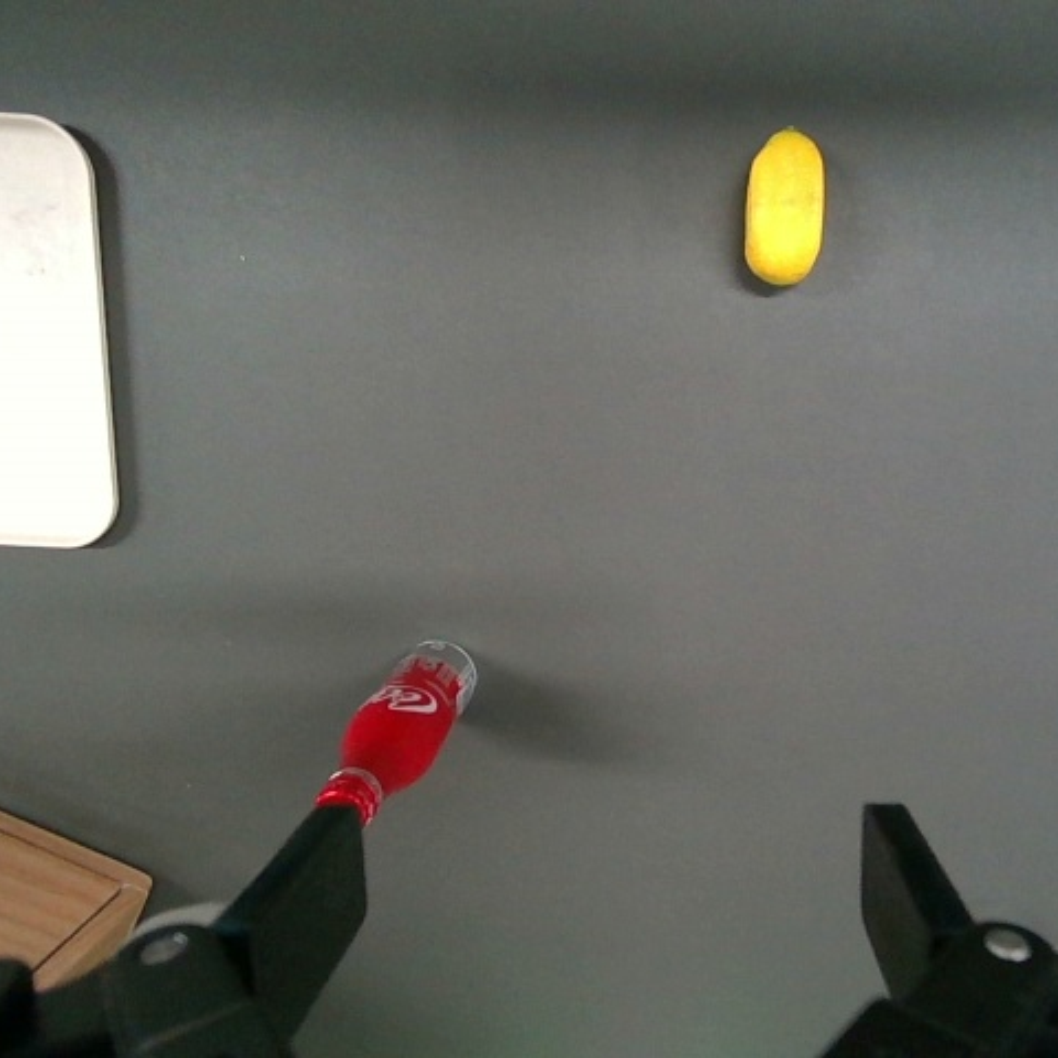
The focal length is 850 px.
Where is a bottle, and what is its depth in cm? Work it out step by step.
Pixel: (393, 739)
Edge pixels: (360, 709), (434, 753)
Size in the image = √((434 − 360)² + (753 − 709)²) = 86 px
Real size ≈ 4.8 cm
Depth = focal length × real size ÷ size in the image = 850 × 4.8 ÷ 86 = 47.4 cm
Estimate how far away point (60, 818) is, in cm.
61.0
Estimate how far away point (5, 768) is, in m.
0.602
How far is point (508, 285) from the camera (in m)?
0.542
